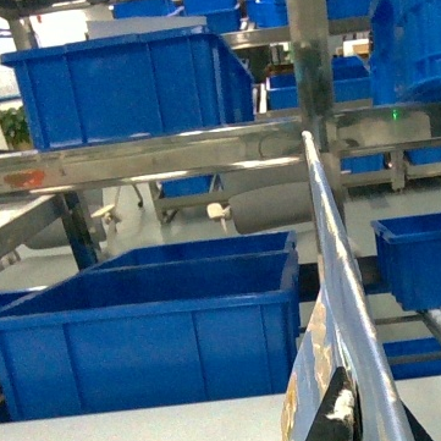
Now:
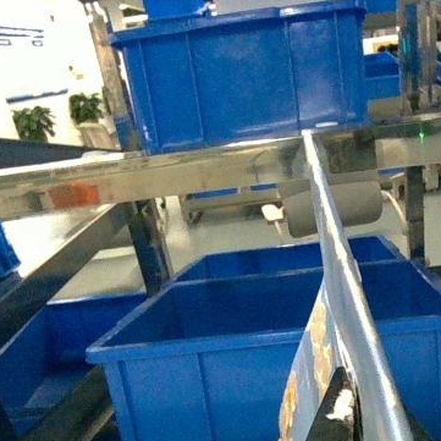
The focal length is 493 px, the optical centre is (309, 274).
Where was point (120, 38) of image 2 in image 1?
[9, 58]
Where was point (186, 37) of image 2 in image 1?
[64, 58]
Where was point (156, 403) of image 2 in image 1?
[31, 367]
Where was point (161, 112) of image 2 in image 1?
[48, 121]
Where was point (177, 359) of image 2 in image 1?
[46, 330]
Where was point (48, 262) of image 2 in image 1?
out of view
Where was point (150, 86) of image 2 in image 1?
[37, 99]
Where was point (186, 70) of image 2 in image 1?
[65, 85]
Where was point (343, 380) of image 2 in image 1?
on the gripper
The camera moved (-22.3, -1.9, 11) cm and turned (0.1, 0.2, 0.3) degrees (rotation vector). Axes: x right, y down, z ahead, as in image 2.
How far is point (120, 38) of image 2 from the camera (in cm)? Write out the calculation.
Same point in image 1: (9, 58)
Lens distortion: too large to triangulate
Depth by eye ≈ 64.9 cm
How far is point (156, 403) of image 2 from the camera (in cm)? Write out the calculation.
Same point in image 1: (31, 367)
Lens distortion: small
Without the rotation = (31, 367) rotated by (-0.1, -0.2, -0.3) degrees = (29, 370)
Shift in x = 29 - 156 = -127 px
Pixels from centre = 29 - 309 = -280 px
Depth = (focal length · move right - pixels from centre · move ahead) / shift = (493 · (-22.3) - (-280) · 11) / (-127) = (-10993.9 - (-3080)) / (-127) = -7913.9 / (-127) = 62.3 cm
